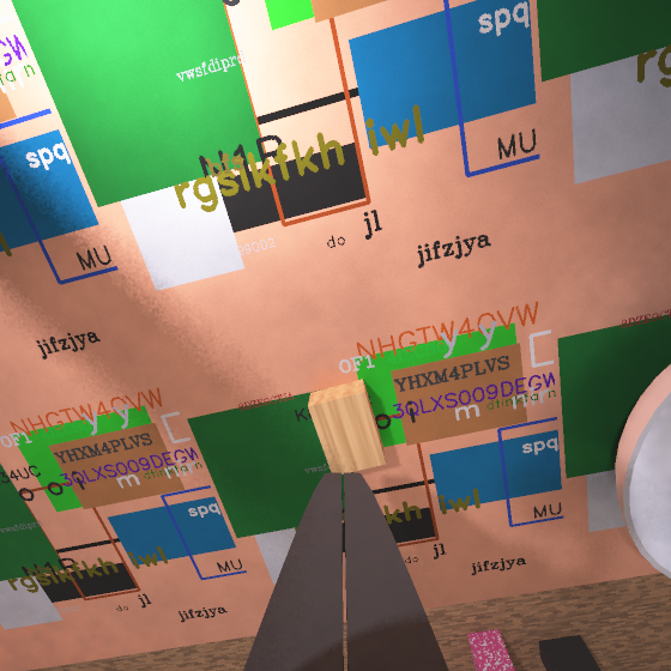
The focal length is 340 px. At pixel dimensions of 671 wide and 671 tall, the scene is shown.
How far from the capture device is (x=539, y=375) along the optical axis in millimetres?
191

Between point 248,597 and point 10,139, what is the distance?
30.9 cm

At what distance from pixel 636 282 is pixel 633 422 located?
0.071 meters

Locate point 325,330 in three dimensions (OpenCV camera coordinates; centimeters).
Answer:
(-0.6, -0.3, 18.6)

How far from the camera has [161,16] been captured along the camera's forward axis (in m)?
0.146

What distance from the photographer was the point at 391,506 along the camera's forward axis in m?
0.219

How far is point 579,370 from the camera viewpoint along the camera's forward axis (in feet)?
0.622

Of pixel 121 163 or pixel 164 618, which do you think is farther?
pixel 164 618

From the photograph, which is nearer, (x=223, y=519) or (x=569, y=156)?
(x=569, y=156)

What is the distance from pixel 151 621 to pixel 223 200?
30.6 centimetres

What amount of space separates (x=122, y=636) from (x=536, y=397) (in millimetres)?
347

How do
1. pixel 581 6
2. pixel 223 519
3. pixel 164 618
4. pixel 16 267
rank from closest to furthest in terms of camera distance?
pixel 581 6
pixel 16 267
pixel 223 519
pixel 164 618

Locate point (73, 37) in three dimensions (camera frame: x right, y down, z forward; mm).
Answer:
(-115, -131, 149)

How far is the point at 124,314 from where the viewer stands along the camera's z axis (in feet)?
0.608

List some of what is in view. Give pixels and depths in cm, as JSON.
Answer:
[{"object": "block", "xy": [346, 427], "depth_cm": 18.4}]

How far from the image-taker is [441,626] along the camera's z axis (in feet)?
4.532

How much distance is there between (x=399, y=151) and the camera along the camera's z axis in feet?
0.523

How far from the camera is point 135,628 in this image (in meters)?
0.257
